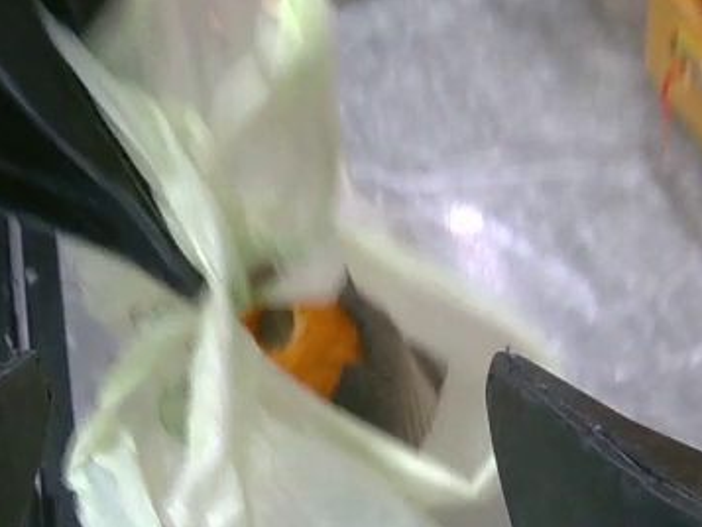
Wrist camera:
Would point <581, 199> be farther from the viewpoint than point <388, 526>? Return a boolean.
True

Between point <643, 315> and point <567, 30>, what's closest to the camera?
Point <643, 315>.

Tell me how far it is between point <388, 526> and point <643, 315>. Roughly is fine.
25cm.

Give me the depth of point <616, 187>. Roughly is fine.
46cm.

